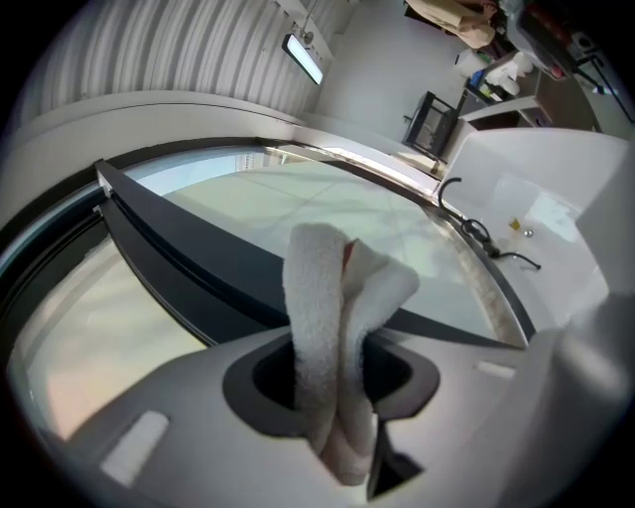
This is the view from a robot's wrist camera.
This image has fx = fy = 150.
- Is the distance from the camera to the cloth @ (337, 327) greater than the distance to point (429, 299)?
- No
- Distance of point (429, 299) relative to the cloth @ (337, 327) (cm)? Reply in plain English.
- The cloth @ (337, 327) and point (429, 299) are 38.7 cm apart.
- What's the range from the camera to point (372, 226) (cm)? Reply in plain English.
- The distance from the camera to point (372, 226) is 54.8 cm.
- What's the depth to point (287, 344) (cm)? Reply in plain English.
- Along the camera's viewing axis, point (287, 344) is 7.2 cm out.
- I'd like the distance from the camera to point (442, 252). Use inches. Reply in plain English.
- Point (442, 252) lies at roughly 23.5 in from the camera.
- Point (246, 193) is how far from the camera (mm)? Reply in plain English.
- From where the picture was taken, point (246, 193) is about 449 mm away.
